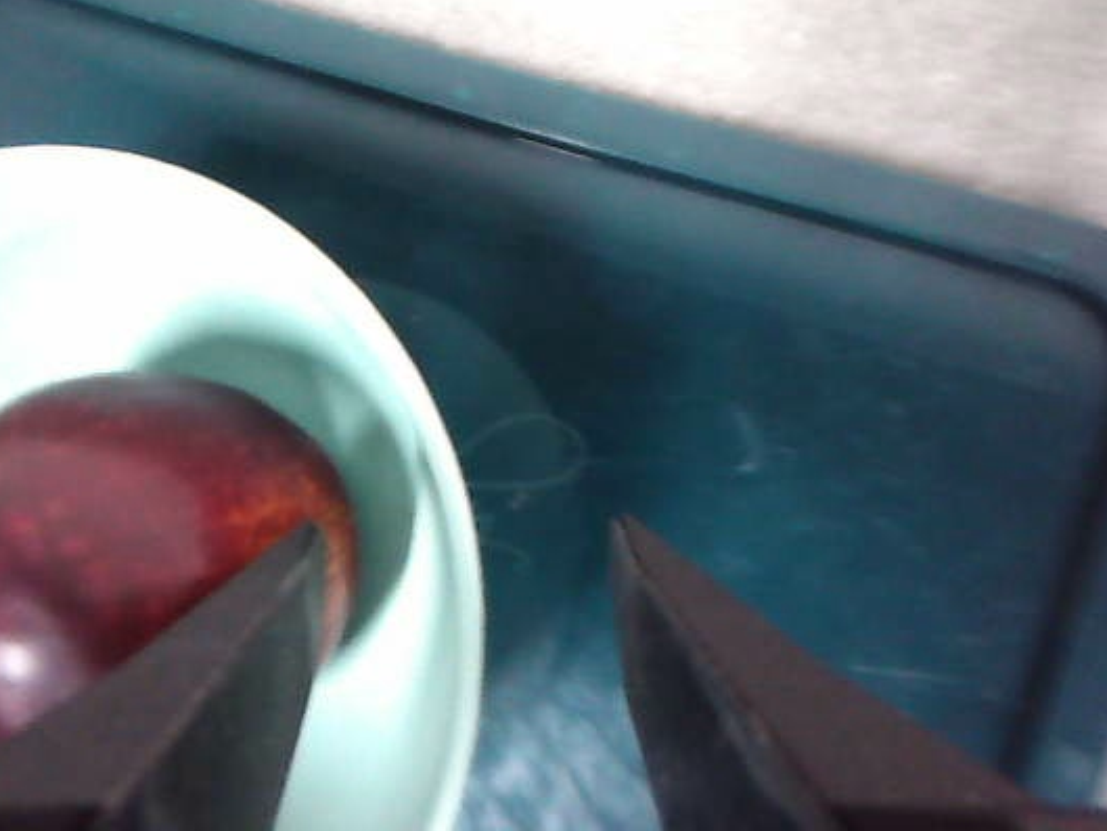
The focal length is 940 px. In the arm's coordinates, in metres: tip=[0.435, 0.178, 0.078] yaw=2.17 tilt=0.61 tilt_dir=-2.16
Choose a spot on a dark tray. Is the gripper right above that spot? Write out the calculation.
Dark tray: at (806, 358)
Going straight down, the gripper lands at: (469, 552)
Error right in the picture ≈ 0.047 m
Error up in the picture ≈ 0.031 m
Picture right, in the arm's axes = (cos(yaw), sin(yaw)) = (cos(2.17), sin(2.17)) = (-0.564, 0.826)
Picture up, in the arm's axes = (-sin(yaw), cos(yaw)) = (-0.826, -0.564)
Move = error right × picture right + error up × picture up = 0.047 × (-0.564, 0.826) + 0.031 × (-0.826, -0.564) = (-0.052, 0.021) m
Goal = tip + move = (0.435, 0.178) + (-0.052, 0.021) = (0.383, 0.199) m
Distance to move = √((-0.052)² + 0.021²) = 0.056 m
Lined up (within 0.02 m)? 0.056 ≥ 0.02, so no
